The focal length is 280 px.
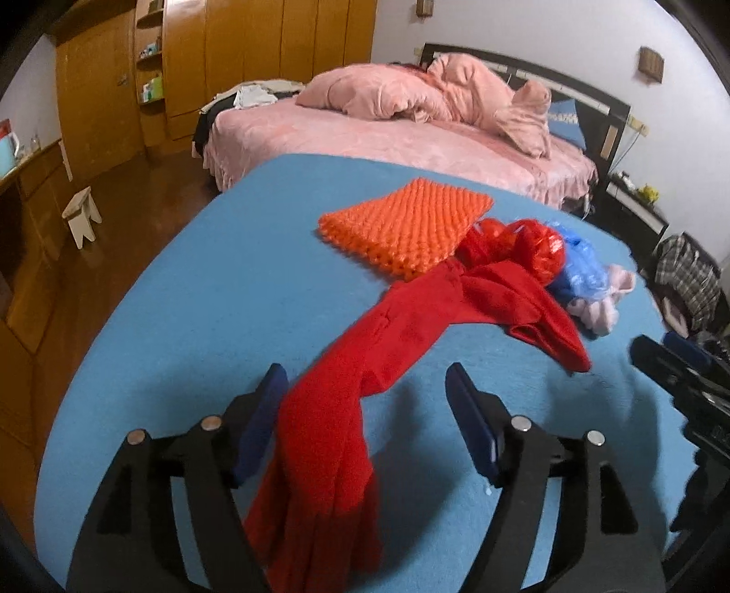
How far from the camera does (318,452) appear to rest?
92 millimetres

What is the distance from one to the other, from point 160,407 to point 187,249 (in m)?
0.145

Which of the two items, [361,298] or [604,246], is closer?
[361,298]

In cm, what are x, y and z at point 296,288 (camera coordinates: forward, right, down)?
(18.5, -4.7, -0.8)

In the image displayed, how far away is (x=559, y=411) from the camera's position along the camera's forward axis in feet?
0.441

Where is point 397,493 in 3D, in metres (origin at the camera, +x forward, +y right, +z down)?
(0.105, 0.014, 0.088)

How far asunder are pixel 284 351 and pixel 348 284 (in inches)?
2.57

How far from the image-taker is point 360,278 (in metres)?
0.197

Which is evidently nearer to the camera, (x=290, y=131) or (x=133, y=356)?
(x=133, y=356)

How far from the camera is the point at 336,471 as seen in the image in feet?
0.287

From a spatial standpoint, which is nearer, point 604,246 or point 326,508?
point 326,508

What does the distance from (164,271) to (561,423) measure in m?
0.307

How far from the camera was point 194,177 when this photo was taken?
159.0 cm

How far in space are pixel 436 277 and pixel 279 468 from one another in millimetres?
137

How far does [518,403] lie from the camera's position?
13.9 cm

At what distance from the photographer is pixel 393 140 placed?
60.3 cm

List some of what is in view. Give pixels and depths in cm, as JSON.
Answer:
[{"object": "long red garment", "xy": [411, 328], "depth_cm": 15.2}]

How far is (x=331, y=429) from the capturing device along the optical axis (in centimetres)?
9.9
